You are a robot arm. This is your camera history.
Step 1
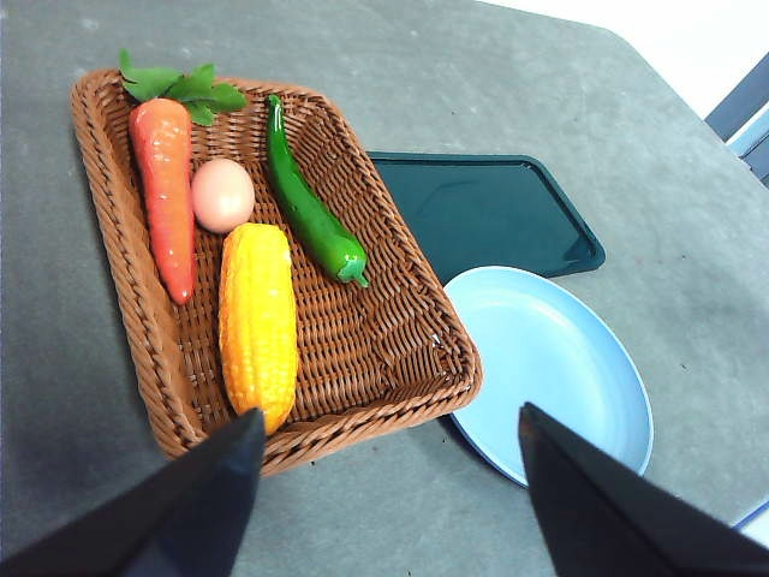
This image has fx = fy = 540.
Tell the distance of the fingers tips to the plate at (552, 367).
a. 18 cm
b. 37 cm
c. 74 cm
b.
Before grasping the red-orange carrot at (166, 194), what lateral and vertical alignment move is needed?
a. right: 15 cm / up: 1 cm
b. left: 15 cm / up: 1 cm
b.
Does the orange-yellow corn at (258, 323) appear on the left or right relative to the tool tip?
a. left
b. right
a.
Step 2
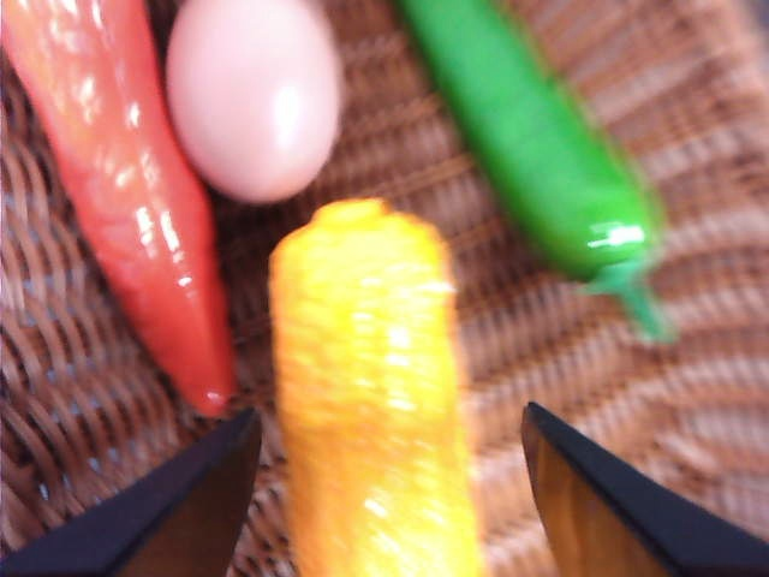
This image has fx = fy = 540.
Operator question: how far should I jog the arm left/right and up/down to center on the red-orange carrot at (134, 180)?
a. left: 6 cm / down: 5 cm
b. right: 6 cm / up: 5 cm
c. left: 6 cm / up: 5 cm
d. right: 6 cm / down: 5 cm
c.
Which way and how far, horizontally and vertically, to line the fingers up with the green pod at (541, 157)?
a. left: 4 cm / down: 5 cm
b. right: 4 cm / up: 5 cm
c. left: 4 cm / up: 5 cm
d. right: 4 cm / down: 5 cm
b.
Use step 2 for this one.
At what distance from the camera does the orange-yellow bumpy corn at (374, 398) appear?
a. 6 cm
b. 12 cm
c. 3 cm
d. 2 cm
b.
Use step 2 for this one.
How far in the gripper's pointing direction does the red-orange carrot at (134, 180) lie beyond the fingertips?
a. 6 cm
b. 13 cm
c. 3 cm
c.
